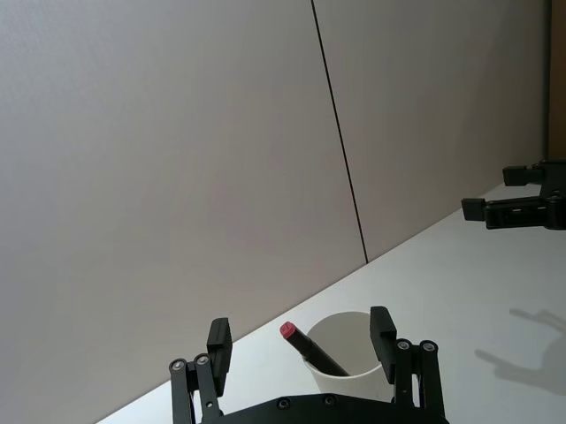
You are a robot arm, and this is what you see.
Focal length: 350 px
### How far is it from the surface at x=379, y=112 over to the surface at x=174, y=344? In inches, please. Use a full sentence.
The actual distance between the surface at x=379, y=112 and the surface at x=174, y=344 is close to 21.1 in.

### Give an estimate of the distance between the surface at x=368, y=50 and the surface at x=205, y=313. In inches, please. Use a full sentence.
From the surface at x=368, y=50 to the surface at x=205, y=313 it is 20.6 in.

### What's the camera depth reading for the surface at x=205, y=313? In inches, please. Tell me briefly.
The surface at x=205, y=313 is at a depth of 22.4 in.

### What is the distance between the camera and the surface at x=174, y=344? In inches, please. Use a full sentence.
Measured from the camera, the surface at x=174, y=344 is 21.9 in away.

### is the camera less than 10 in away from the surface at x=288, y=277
Nope

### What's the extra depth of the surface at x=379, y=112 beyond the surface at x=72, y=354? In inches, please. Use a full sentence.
From the camera, the surface at x=379, y=112 is more distant than the surface at x=72, y=354 by 6.2 in.

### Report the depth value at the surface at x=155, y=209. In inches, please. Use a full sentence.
Seen from the camera, the surface at x=155, y=209 lies at a depth of 19.4 in.

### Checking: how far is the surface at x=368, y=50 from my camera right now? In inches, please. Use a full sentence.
In this image, the depth of the surface at x=368, y=50 is roughly 23.5 in.

